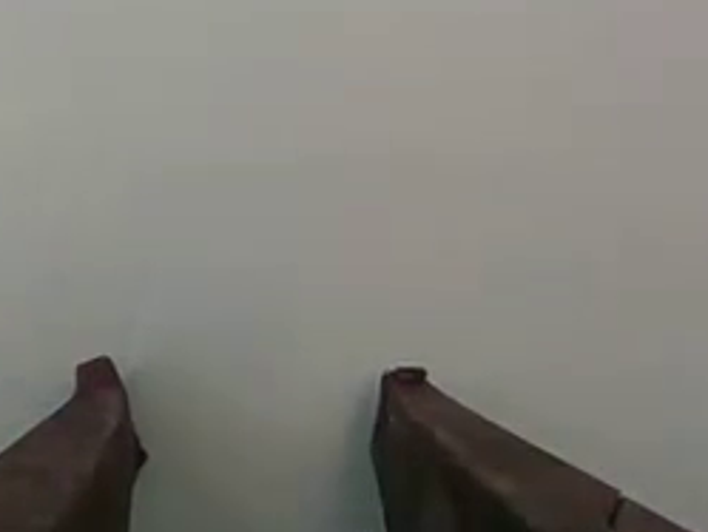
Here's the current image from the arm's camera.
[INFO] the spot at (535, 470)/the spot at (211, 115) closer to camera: the spot at (535, 470)
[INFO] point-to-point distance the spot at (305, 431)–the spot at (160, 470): 1.7 centimeters
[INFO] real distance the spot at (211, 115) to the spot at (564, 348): 4.9 centimeters
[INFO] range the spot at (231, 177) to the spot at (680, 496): 6.2 centimeters
